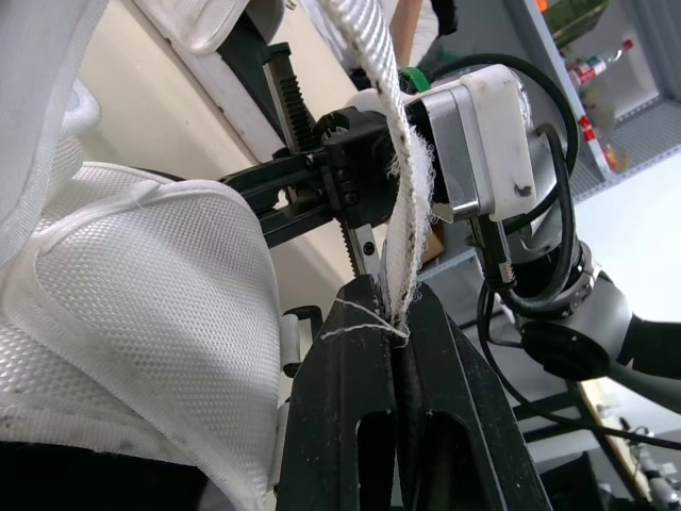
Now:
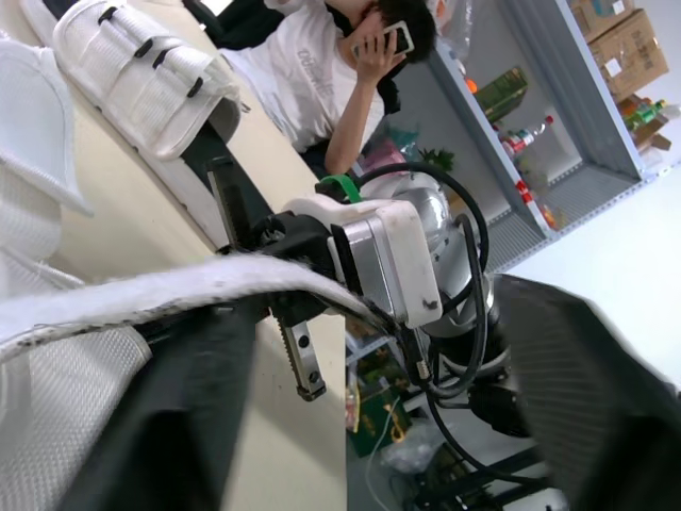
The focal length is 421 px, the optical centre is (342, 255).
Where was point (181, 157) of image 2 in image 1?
[217, 51]
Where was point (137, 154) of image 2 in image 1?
[170, 48]
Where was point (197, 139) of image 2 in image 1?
[235, 32]
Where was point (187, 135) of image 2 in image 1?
[225, 25]
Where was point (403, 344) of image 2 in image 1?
moved
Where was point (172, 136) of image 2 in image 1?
[208, 26]
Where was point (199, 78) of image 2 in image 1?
out of view
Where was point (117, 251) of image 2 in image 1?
[148, 149]
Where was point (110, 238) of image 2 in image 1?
[140, 134]
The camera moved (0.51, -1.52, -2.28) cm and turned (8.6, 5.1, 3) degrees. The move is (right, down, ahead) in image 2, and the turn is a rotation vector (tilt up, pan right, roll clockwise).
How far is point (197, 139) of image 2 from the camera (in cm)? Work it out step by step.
In image 1: (235, 32)
Lens distortion: small
Without the rotation = (235, 32) rotated by (-8.6, -5.1, -3) degrees = (193, 109)
Shift in y = 109 − 139 = -30 px
Pixels from centre = 109 − 255 = -146 px
Depth = (focal length × move down − pixels from centre × move ahead) ÷ shift = (421 × (-1.52) − (-146) × (-2.28)) ÷ (-30) = (-639.92 − 332.88) ÷ (-30) = -972.8 ÷ (-30) = 32.4 cm
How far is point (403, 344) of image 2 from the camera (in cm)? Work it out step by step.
In image 1: it moved, so can't triangulate
Estimated depth ≈ 17.9 cm
